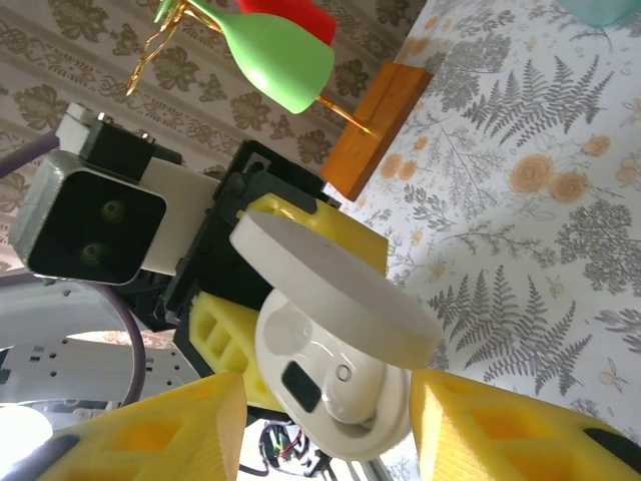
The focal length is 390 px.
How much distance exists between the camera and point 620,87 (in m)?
0.330

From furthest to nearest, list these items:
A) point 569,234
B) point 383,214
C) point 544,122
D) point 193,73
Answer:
point 193,73
point 383,214
point 544,122
point 569,234

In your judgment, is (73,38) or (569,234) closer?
(569,234)

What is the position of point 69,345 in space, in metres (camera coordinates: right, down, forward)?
(-0.265, 0.110, 0.404)

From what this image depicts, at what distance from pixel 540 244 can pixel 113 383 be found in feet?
1.456

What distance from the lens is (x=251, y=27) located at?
38.9cm

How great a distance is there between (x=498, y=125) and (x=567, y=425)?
0.420 m

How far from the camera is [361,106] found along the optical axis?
648 millimetres

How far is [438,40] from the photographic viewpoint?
566mm

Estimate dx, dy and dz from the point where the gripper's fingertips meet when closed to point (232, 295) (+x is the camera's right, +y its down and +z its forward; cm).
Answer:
(-4.5, -0.9, 9.7)

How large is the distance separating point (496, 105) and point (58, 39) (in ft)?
1.933

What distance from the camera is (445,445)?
6.9 cm

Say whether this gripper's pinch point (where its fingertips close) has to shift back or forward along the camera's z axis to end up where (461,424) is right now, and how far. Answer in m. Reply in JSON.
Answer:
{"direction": "back", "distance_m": 0.028}

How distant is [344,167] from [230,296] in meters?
0.467

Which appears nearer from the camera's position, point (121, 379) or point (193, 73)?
point (121, 379)

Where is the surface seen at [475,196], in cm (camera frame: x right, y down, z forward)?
(16.2, -4.6, 41.7)

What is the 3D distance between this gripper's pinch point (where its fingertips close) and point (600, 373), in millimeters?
272

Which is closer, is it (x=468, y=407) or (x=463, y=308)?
(x=468, y=407)

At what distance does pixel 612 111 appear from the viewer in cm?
32.8

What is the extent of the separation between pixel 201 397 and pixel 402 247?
42.5cm

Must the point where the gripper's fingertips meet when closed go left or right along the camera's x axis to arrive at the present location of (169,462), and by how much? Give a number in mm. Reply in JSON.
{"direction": "left", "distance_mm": 24}

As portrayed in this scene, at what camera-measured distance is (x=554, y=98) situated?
37.9 cm

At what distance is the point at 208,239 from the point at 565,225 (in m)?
0.297

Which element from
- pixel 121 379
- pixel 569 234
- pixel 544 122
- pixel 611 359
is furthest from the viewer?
pixel 121 379

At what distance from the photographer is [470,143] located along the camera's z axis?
448 mm

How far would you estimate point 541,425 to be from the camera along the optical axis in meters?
0.065

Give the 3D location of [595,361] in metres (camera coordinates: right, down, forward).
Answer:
(0.196, 0.087, 0.279)
